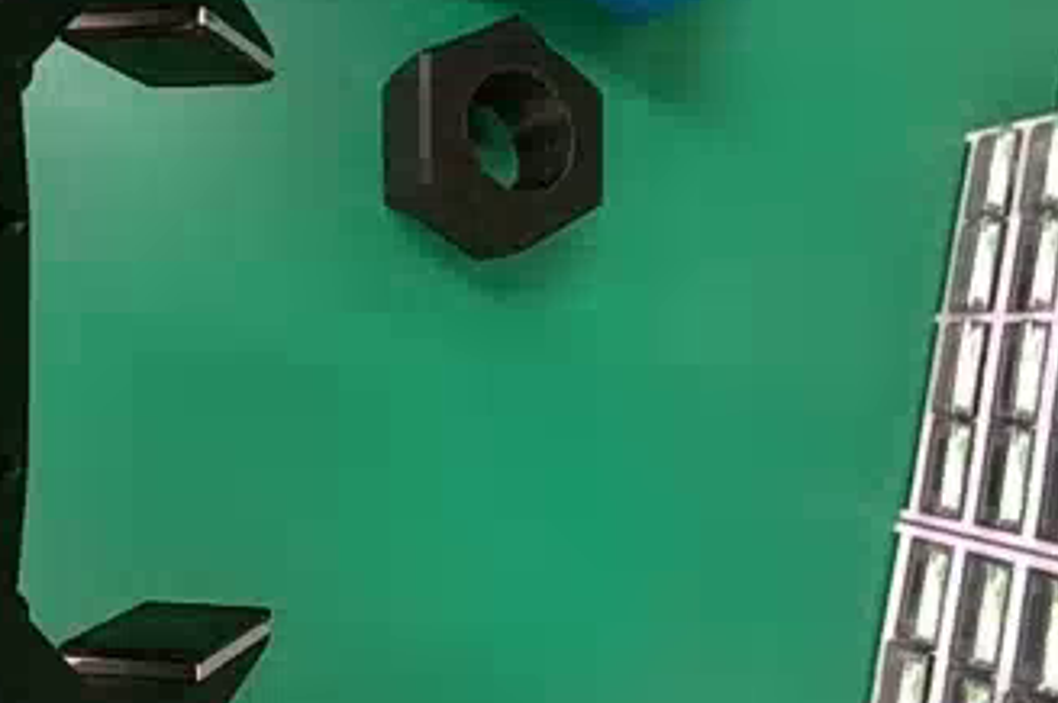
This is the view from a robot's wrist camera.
(1) How wide is the nut located at x=491, y=72, so I know how far to open the claw (centimeters)? Tell me briefly.
Solution: roughly 9.1 cm
